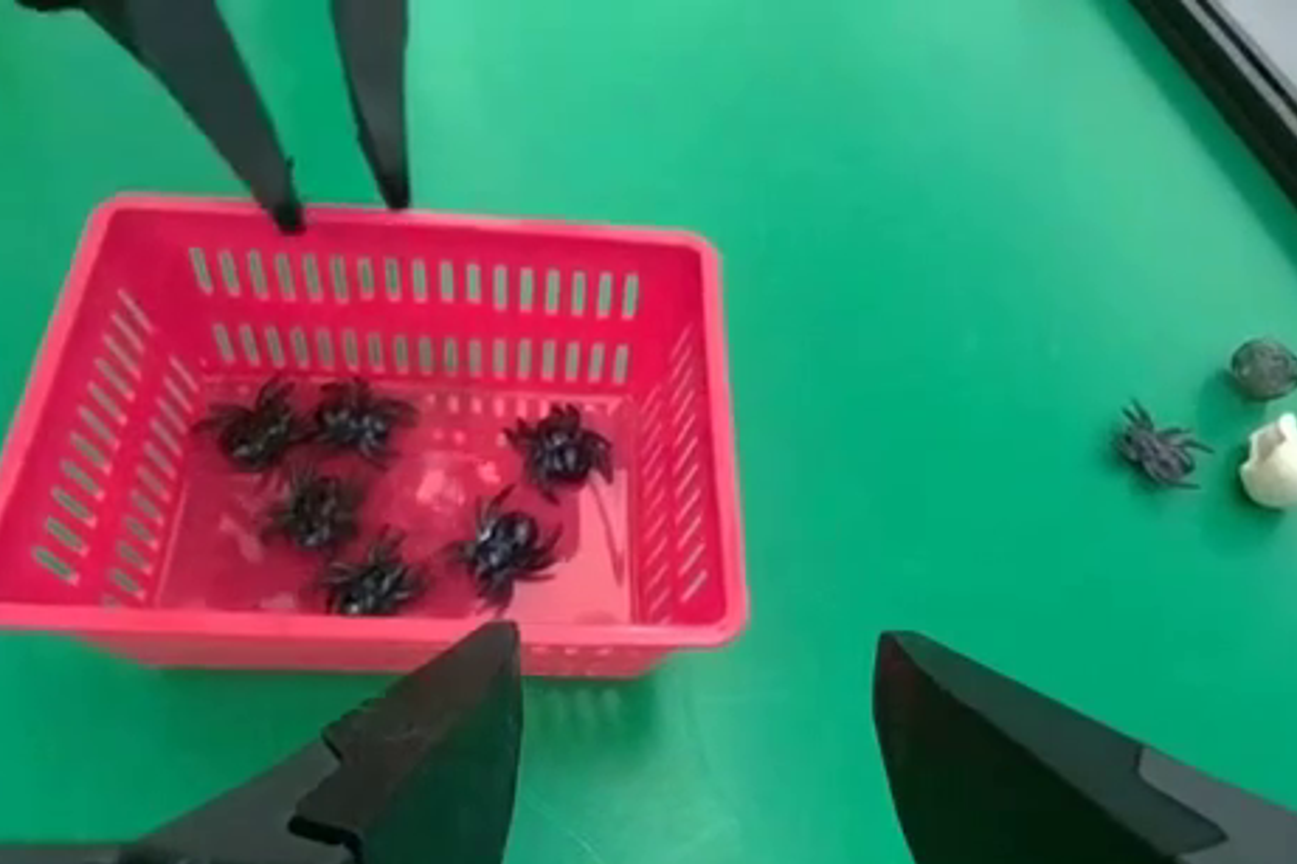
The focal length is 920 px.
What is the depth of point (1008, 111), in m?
0.384
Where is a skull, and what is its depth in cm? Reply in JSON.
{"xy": [1281, 460], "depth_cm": 28.1}
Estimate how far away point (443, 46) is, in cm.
36.2
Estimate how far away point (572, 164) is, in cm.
33.6
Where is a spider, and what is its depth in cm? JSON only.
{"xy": [1163, 446], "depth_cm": 29.5}
